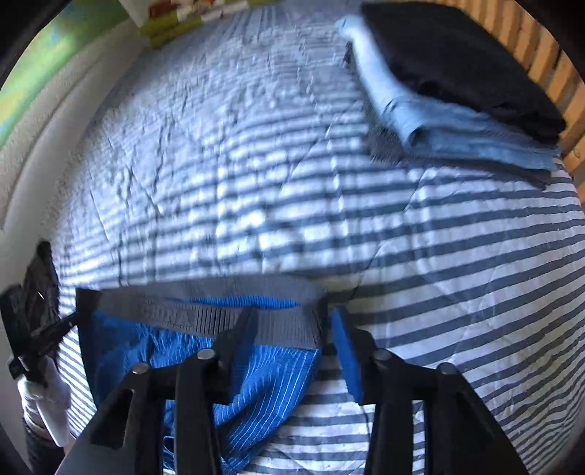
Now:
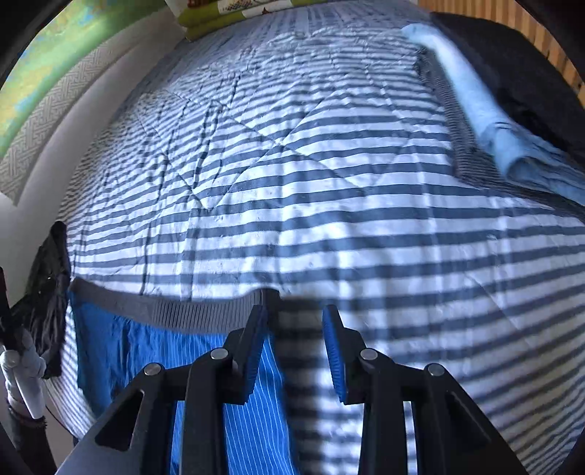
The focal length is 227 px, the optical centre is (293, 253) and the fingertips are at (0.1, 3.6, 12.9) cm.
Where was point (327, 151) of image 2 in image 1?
[252, 151]
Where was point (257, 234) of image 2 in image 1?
[199, 229]
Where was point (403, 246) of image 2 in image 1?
[313, 224]
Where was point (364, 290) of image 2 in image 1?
[281, 265]
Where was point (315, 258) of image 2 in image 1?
[242, 242]
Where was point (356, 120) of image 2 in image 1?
[279, 119]
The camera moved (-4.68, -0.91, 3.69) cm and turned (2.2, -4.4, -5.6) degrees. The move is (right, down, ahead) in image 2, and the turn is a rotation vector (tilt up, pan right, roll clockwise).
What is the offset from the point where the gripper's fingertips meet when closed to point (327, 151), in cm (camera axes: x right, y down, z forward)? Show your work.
Same point in image 1: (252, 151)
Lens distortion: too large to triangulate
Estimated depth ≈ 19.1 cm
Right of the camera ≈ 3.1 cm
Down from the camera ≈ -9.4 cm
From the fingertips = (right, down, depth) - fingertips = (3.1, -9.4, 19.1) - (0.1, 3.6, 12.9) = (3.0, -13.0, 6.2) cm
Between the fingers? no
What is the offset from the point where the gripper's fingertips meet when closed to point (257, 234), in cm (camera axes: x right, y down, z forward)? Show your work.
Same point in image 1: (199, 229)
Lens distortion: too large to triangulate
Estimated depth ≈ 18.8 cm
Right of the camera = (x - centre x) * depth / focal length = (257 - 293) * 18.8 / 227 = -3.0 cm
Down from the camera = (y - centre y) * depth / focal length = (234 - 253) * 18.8 / 227 = -1.6 cm
From the fingertips = (right, down, depth) - fingertips = (-3.0, -1.6, 18.8) - (0.1, 3.6, 12.9) = (-3.1, -5.2, 5.9) cm
Between the fingers? no
